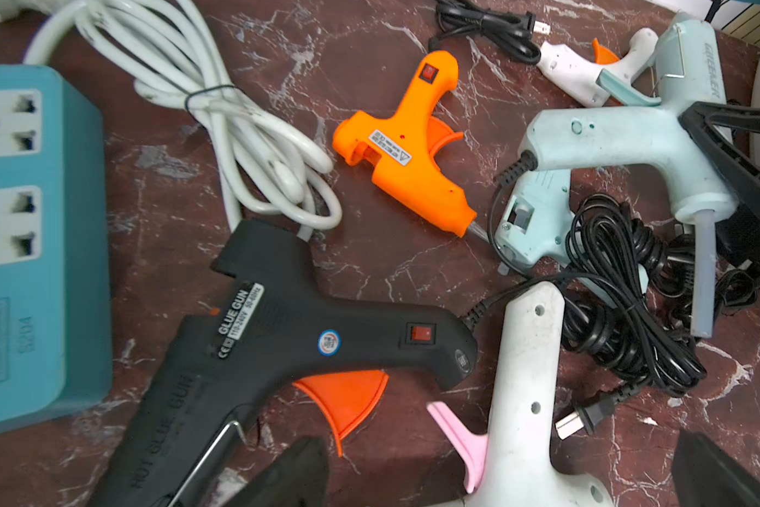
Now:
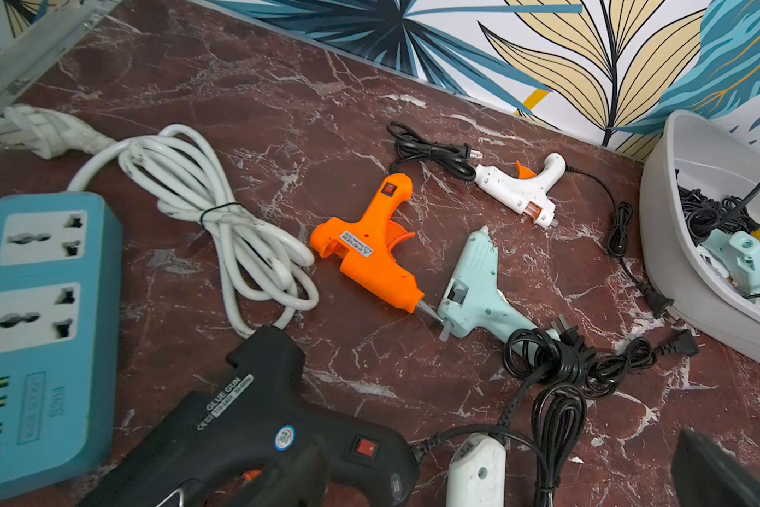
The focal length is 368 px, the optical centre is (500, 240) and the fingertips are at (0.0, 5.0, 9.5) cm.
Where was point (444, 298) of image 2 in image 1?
[503, 221]
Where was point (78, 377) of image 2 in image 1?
[49, 305]
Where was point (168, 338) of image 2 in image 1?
[167, 257]
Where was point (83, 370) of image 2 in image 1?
[54, 296]
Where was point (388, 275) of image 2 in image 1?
[431, 188]
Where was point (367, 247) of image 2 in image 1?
[404, 152]
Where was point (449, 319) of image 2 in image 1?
[510, 248]
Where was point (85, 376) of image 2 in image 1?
[57, 303]
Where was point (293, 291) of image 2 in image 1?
[309, 205]
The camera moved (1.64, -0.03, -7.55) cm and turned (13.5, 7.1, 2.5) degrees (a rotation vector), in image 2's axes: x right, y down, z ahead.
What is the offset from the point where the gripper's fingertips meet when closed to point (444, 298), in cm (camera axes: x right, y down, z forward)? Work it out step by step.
Same point in image 1: (503, 221)
Lens distortion: small, but non-square pixels can throw off triangulation
Estimated depth ≈ 32.1 cm
Right of the camera ≈ -4.9 cm
Down from the camera ≈ 4.7 cm
Offset = (right, down, depth) − fingertips = (-4.9, 4.7, 32.1) − (0.0, 5.0, 9.5) = (-4.9, -0.3, 22.6) cm
Would the fingertips close on that exact spot? no
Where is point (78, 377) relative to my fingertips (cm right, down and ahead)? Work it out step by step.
Same point in image 1: (49, 305)
Lens distortion: small
Corrected for the turn = (49, 305) rotated by (-13.5, -7.1, -2.5) degrees = (-134, 452)
Shift in x = -134 − 78 = -212 px
Pixels from centre = -134 − 500 = -634 px
Depth = (focal length × move right − pixels from centre × move ahead) / shift = (368 × 1.64 − (-634) × (-7.55)) / (-212) = (603.52 − 4786.7) / (-212) = -4183.18 / (-212) = 19.7 cm
Right of the camera ≈ -22.7 cm
Down from the camera ≈ 6.9 cm
Offset = (right, down, depth) − fingertips = (-22.7, 6.9, 19.7) − (0.0, 5.0, 9.5) = (-22.7, 1.9, 10.2) cm
Would the fingertips close on that exact spot? no
